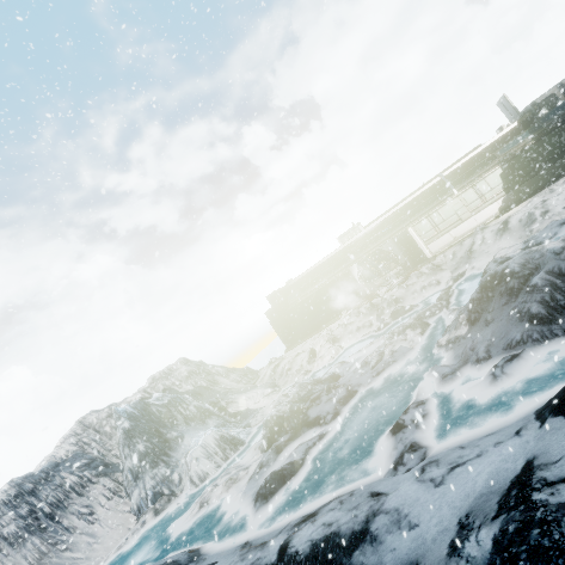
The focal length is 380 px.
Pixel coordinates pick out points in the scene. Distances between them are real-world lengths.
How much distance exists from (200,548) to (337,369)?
10.2 meters

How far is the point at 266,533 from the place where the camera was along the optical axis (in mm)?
10790

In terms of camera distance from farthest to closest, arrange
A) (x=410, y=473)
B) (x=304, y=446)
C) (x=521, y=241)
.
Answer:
(x=521, y=241) → (x=304, y=446) → (x=410, y=473)

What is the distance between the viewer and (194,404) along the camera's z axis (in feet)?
83.1

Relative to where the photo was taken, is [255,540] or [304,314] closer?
[255,540]

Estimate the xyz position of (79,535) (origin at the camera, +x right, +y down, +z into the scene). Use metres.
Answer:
(-9.65, 11.99, 19.62)

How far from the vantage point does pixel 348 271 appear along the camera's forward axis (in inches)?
1168

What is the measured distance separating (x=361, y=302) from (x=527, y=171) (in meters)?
14.3

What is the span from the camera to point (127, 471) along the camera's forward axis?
2203cm

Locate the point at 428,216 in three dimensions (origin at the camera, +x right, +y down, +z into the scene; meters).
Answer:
(10.50, -4.76, 26.88)

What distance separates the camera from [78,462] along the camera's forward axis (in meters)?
23.7

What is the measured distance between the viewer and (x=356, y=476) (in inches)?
424

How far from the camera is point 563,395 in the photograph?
7229 millimetres

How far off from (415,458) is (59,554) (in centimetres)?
1807

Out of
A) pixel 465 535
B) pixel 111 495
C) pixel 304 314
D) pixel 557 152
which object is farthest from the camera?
pixel 304 314

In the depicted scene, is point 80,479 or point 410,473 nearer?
point 410,473

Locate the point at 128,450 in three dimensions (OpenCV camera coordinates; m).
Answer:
(-8.69, 9.45, 22.81)

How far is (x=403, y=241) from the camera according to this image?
28.1 metres

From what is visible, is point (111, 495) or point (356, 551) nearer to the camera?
point (356, 551)

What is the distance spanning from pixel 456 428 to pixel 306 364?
16392mm

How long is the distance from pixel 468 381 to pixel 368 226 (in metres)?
22.9

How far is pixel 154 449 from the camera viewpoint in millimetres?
22287

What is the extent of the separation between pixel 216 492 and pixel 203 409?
30.6 ft
